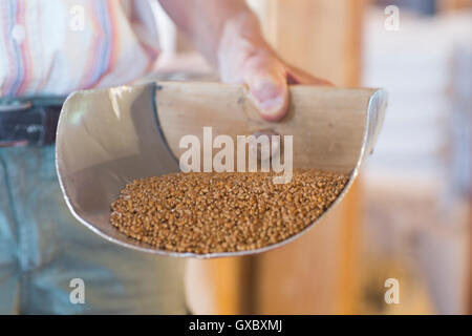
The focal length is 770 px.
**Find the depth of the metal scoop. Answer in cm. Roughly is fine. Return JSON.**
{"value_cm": 51}

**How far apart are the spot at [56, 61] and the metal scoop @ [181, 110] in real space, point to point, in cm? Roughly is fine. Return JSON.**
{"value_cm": 9}

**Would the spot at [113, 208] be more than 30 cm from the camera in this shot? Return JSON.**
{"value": true}

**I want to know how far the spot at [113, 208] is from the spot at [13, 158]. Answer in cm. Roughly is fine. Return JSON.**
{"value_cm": 10}

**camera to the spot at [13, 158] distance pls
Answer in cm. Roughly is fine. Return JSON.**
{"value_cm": 51}

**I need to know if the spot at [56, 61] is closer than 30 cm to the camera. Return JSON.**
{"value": false}

